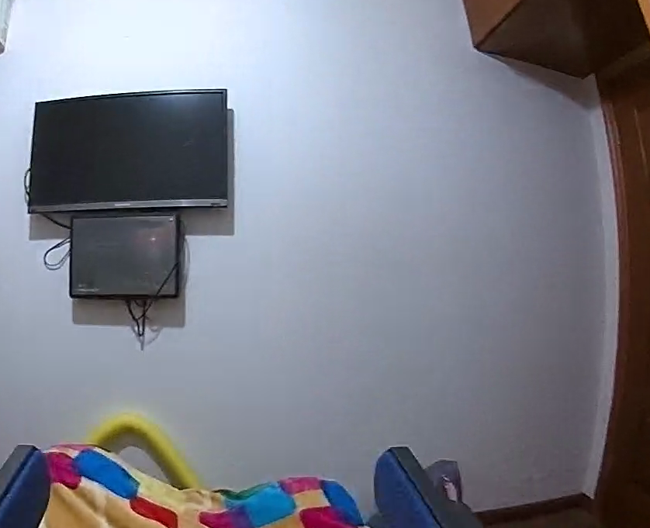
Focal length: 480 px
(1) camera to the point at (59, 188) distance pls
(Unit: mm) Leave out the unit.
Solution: 1495
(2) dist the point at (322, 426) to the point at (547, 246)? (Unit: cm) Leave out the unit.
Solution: 121.8
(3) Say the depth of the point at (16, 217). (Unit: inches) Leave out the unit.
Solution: 59.9
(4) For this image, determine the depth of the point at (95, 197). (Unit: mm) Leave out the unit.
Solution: 1520
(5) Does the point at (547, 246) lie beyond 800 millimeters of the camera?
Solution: yes
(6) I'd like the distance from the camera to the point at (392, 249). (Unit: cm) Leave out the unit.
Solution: 178.5
